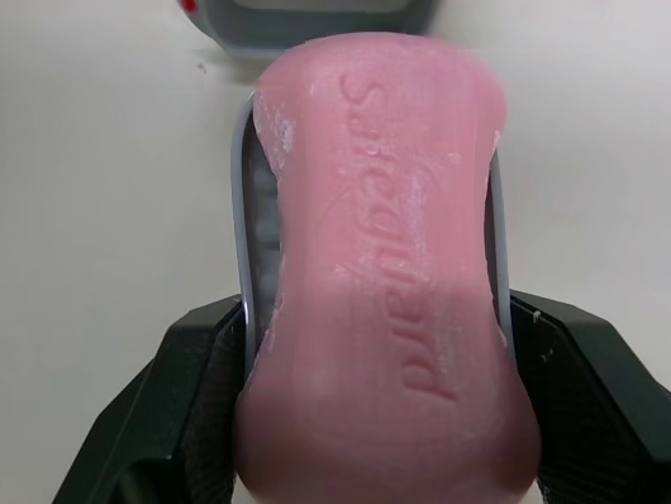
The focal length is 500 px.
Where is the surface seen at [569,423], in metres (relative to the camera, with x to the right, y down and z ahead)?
(0.033, 0.024, 0.069)

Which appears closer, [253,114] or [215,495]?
[215,495]

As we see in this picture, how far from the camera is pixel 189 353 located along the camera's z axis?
2.72 inches

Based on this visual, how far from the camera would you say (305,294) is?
7.5 centimetres

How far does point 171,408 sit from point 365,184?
4.3cm

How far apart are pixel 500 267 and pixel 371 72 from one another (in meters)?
0.041

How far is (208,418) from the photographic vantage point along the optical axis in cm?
6.6

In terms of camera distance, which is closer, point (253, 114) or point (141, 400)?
point (141, 400)

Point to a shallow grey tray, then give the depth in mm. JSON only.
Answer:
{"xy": [243, 220], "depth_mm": 93}

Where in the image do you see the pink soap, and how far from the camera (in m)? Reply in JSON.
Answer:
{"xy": [382, 286], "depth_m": 0.073}

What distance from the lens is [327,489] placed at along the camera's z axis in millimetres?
66

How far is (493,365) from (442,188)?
29 mm

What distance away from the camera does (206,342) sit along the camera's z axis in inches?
2.82

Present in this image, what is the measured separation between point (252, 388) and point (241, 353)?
0.011 meters

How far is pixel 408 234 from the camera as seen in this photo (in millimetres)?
76

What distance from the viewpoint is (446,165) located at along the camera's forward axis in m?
0.082

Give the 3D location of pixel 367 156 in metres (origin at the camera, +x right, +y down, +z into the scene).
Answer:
(0.005, -0.015, 0.080)

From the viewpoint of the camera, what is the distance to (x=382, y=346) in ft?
0.229
